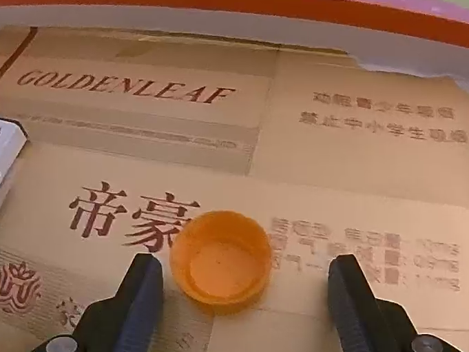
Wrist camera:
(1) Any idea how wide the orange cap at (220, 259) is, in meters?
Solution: approx. 0.031 meters
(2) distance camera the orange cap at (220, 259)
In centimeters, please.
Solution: approx. 13.0 centimeters
